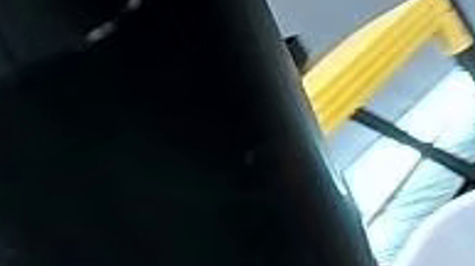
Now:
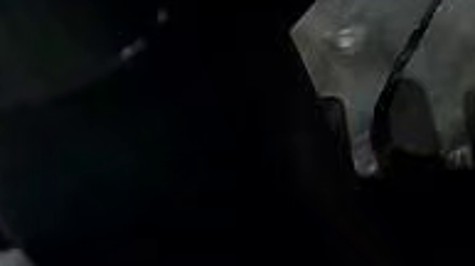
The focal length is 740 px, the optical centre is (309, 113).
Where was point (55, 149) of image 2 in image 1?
on the gripper
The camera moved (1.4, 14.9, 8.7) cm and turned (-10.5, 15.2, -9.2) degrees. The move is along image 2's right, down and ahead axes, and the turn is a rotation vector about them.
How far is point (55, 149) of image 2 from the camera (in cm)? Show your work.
Same point in image 1: it moves with the camera, so can't triangulate
Depth ≈ 5.9 cm
